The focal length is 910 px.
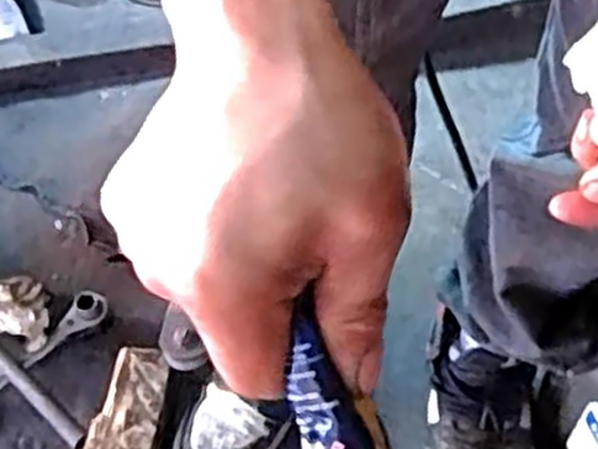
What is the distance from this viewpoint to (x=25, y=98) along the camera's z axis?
125.7cm

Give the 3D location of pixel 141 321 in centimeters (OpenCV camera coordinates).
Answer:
(-19.1, 11.7, 108.5)

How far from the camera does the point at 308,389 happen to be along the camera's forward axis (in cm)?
27.9

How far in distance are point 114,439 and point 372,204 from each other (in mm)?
712

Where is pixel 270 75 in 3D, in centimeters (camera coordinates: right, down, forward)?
(-0.8, -4.0, 25.2)

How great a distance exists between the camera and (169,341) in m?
0.953

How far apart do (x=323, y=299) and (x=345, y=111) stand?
0.185 feet

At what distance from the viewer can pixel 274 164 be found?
0.809ft

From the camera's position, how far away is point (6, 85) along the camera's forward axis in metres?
1.241

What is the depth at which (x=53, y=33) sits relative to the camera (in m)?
1.274

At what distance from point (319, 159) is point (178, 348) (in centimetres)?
72.5

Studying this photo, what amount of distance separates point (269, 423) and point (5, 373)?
29.6 cm

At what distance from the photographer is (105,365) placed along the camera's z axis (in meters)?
1.042

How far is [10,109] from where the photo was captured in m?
1.248

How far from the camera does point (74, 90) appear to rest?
126.9 cm

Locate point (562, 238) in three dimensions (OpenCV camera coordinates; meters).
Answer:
(0.190, 0.011, 0.682)

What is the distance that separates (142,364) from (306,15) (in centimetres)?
75.2
